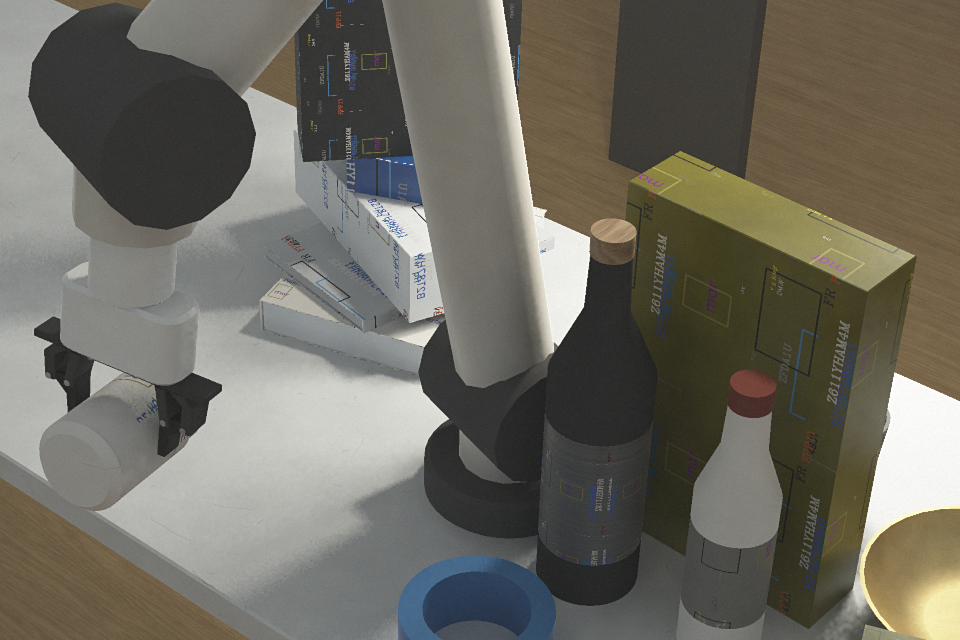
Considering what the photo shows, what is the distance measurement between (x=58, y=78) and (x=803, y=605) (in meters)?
0.643

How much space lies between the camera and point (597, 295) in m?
1.244

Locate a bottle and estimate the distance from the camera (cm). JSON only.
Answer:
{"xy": [733, 522], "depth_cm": 124.4}

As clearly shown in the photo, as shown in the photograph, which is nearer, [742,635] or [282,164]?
[742,635]

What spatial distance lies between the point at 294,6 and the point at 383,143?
495 millimetres

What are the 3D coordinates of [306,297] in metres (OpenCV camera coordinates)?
(-0.150, -0.020, 1.628)

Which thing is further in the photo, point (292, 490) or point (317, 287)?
point (317, 287)

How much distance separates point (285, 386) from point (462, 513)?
9.20 inches

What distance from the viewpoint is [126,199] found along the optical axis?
1.079 metres

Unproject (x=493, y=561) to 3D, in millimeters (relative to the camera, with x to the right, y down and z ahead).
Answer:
(10, 172, 1338)

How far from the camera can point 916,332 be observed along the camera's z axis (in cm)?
303.6

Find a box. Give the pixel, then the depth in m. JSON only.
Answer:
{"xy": [783, 321], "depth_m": 1.247}

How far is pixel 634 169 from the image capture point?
342.5 cm

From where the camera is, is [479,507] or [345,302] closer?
[479,507]

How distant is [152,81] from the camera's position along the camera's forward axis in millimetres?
1053

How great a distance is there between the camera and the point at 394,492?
1470 mm

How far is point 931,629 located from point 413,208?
555 millimetres

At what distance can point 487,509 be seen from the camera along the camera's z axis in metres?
1.410

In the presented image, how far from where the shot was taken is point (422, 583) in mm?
1318
